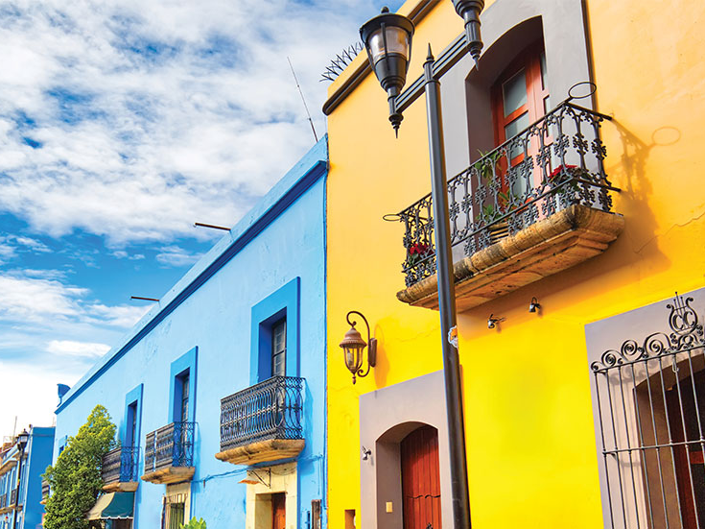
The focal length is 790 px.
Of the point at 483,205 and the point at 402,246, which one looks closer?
the point at 483,205

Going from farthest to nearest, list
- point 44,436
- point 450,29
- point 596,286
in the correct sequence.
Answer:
point 44,436 > point 450,29 > point 596,286

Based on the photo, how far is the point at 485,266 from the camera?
5.24m

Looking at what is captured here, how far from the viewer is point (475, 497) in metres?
5.87

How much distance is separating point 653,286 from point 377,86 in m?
4.52

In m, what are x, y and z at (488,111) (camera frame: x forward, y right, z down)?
(6.63, 1.15, -1.29)

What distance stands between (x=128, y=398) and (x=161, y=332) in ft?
8.30

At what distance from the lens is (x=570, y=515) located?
4.94 m

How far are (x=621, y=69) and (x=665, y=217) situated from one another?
1130 millimetres

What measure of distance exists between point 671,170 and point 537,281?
1.26 m

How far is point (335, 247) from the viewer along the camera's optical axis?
28.6ft

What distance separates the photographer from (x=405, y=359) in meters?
7.11

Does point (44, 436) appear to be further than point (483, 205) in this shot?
Yes

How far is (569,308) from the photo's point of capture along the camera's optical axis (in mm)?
5212

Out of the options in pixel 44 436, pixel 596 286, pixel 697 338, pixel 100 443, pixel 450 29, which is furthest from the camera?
pixel 44 436

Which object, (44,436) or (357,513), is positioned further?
(44,436)

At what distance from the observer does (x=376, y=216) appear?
7966mm

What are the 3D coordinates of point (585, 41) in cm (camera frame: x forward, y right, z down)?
(538, 161, -154)

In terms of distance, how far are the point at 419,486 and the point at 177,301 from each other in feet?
28.8

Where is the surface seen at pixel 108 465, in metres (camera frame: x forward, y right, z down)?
(16.64, -5.06, 4.17)

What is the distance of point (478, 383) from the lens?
607 centimetres

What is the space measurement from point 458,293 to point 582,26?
2.07 meters

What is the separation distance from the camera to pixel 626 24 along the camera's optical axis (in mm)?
5133
